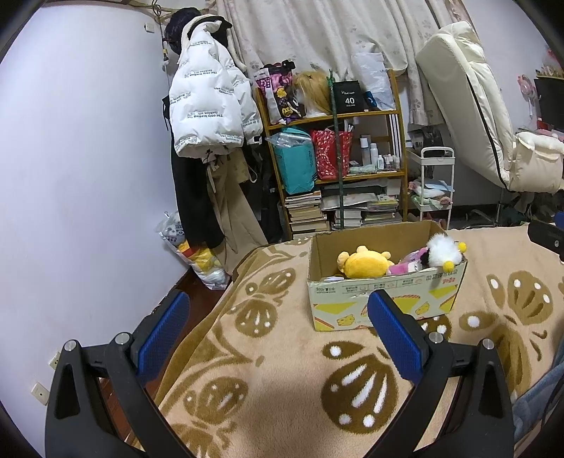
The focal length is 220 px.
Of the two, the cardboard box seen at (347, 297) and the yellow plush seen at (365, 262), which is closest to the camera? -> cardboard box
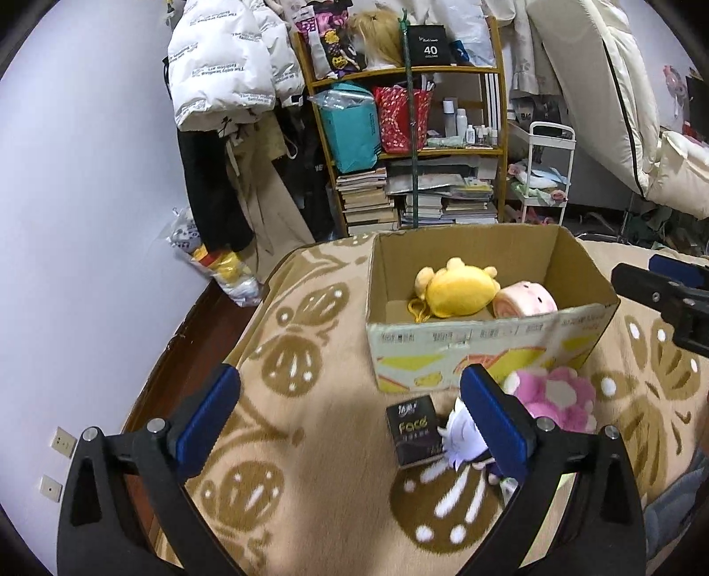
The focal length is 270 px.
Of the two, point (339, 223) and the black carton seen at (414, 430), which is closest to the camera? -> black carton seen at (414, 430)
